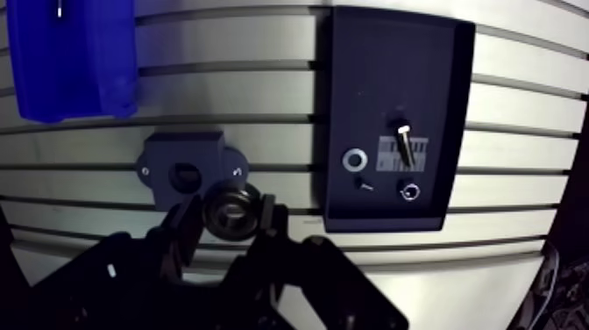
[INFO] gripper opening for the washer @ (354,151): 2.4 centimetres
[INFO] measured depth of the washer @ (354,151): 31.0 centimetres
